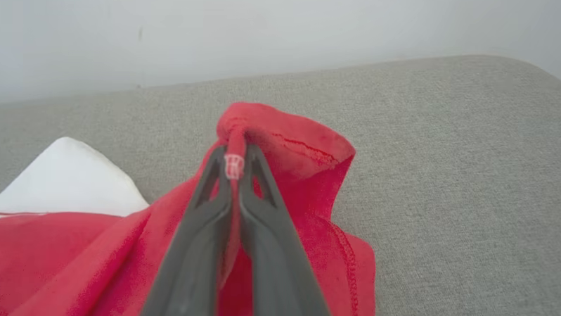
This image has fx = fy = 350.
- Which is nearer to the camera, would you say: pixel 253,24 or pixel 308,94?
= pixel 308,94
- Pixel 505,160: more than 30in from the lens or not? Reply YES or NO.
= NO
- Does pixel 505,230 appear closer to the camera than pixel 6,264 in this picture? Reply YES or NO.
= NO
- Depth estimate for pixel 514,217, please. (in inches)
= 9.8
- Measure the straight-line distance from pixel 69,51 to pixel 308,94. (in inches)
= 14.7
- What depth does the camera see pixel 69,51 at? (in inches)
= 18.8
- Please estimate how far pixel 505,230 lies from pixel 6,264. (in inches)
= 12.6
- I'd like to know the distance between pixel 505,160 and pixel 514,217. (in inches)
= 2.4
